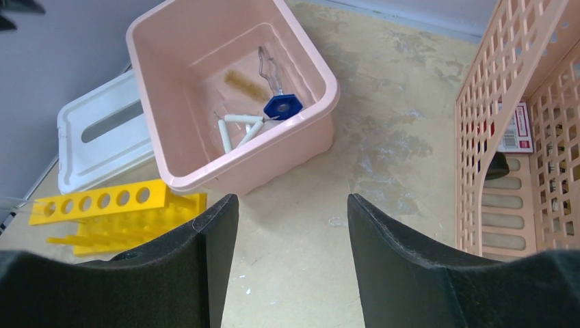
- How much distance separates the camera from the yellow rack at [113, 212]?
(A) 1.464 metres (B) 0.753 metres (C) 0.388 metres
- (C) 0.388 metres
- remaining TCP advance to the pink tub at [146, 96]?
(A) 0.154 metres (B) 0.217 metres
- (B) 0.217 metres
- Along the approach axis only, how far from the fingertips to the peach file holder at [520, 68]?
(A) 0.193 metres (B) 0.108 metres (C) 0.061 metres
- (B) 0.108 metres
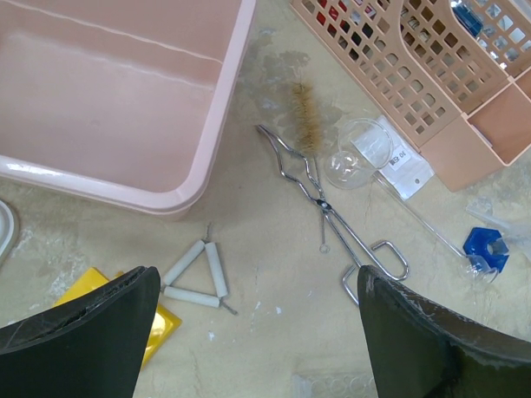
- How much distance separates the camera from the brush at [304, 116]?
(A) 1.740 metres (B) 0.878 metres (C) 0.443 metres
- (C) 0.443 metres
